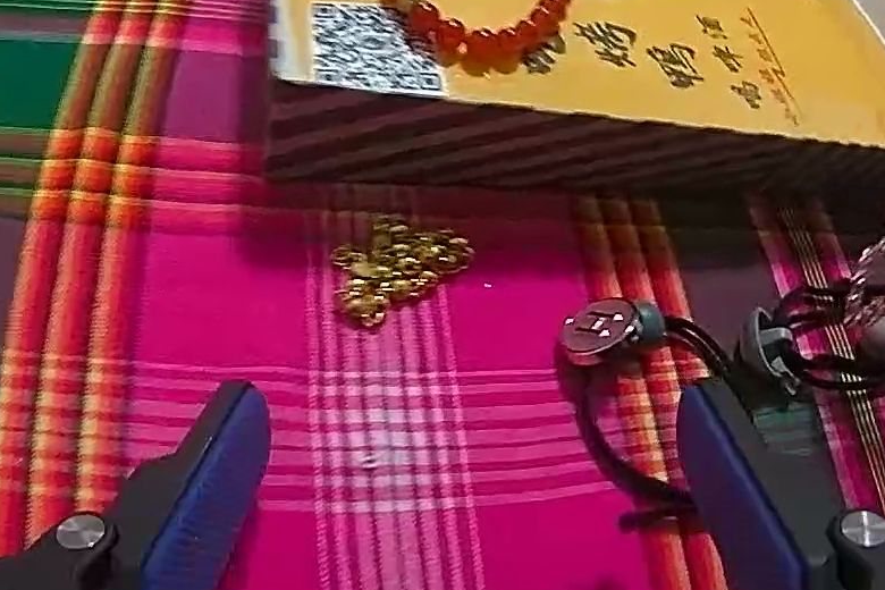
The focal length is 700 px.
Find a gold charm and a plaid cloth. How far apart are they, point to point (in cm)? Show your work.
Gold charm: pixel (401, 267), depth ≈ 16.4 cm
Plaid cloth: pixel (3, 241), depth ≈ 13.7 cm
Gap in the image plane ≈ 9.3 cm
Depth gap = 16.4 - 13.7 = 2.7 cm
Total distance = sqrt(gap in the image plane^2 + depth gap^2) = sqrt(9.3^2 + 2.7^2) = 9.7 cm
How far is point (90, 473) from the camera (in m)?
0.12
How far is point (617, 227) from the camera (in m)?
0.20
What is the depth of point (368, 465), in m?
0.14
